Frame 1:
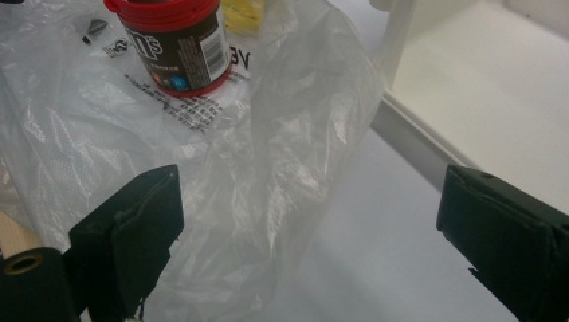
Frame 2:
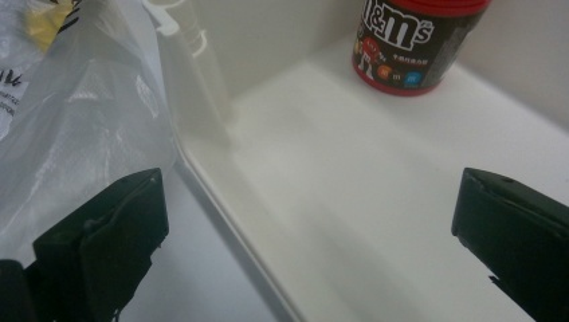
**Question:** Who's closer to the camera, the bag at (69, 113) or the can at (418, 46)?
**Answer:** the bag

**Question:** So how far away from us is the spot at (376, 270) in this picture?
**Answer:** about 13.9 cm

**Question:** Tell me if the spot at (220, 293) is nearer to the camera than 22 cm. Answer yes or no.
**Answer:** yes

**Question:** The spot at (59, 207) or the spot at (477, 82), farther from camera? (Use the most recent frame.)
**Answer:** the spot at (477, 82)

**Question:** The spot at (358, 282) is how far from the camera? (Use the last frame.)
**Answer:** about 13.7 cm

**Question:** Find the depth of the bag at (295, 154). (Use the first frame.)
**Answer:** about 11.7 cm

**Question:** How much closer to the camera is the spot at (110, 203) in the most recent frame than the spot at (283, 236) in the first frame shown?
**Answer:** 3.6 cm

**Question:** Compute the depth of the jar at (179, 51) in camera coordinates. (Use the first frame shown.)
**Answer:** about 18.2 cm

